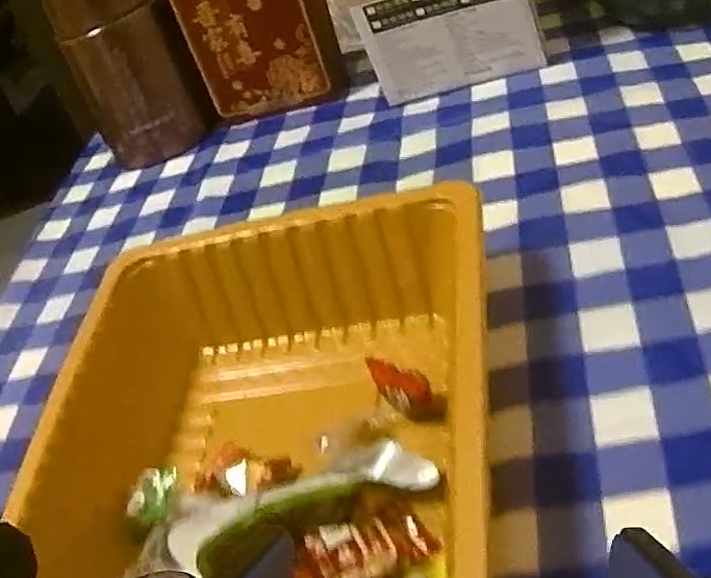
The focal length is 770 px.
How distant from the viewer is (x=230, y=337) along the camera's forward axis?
1.463 feet

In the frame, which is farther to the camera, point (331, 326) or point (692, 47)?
point (692, 47)

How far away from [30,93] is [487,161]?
599mm

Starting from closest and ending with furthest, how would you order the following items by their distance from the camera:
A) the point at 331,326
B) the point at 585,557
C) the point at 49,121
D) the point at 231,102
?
the point at 585,557 < the point at 331,326 < the point at 231,102 < the point at 49,121

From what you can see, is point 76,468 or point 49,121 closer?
point 76,468

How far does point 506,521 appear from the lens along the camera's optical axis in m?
0.301

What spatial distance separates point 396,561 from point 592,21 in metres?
0.502

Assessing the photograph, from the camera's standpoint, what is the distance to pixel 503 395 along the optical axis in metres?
0.354

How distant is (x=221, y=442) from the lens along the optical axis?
0.396 m

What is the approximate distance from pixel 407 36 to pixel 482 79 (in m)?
0.068

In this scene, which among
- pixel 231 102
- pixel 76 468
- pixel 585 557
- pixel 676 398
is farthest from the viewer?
pixel 231 102

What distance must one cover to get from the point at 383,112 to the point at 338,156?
0.215 feet

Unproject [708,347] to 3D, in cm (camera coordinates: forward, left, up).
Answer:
(33.0, -16.0, -2.5)

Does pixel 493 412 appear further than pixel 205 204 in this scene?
No

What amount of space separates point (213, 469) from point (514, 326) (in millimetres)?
166

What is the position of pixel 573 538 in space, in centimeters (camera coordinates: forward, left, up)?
(28.4, -8.4, -9.7)

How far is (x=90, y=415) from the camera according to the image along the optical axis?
1.209 ft

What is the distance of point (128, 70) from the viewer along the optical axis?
63.4 centimetres

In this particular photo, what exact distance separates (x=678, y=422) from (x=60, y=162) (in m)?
0.813

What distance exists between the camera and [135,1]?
61.0 centimetres

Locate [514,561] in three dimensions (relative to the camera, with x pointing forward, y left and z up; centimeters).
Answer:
(28.6, -6.1, -10.6)

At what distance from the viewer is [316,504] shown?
0.306 metres

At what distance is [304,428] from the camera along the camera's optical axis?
15.14 inches
